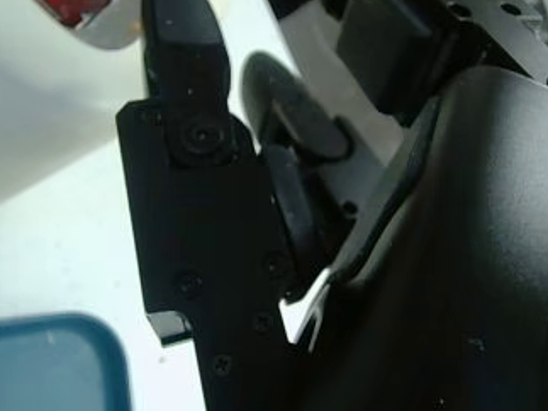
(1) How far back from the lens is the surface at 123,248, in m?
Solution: Roughly 0.316 m.
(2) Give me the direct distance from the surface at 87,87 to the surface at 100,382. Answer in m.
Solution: 0.202 m
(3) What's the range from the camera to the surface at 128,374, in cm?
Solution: 28.2 cm.
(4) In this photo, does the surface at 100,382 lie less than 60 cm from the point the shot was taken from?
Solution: Yes
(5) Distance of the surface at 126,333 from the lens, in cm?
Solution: That's 30.5 cm.
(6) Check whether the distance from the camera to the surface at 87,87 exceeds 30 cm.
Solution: No
